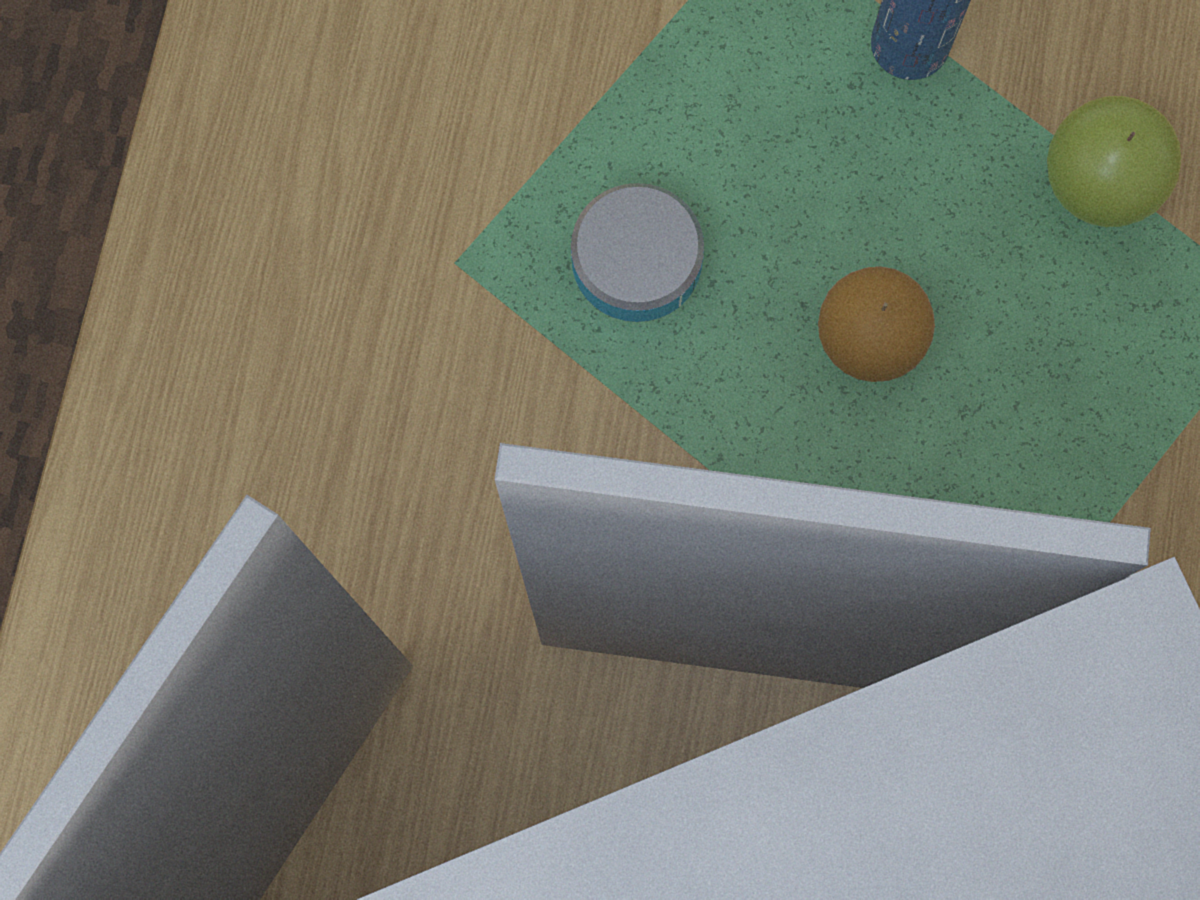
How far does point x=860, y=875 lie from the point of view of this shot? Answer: 0.70 meters.
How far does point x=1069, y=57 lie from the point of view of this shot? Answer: 1.32 meters.
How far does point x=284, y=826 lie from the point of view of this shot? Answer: 1.13 meters.
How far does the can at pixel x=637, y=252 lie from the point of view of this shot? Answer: 1.25 meters.
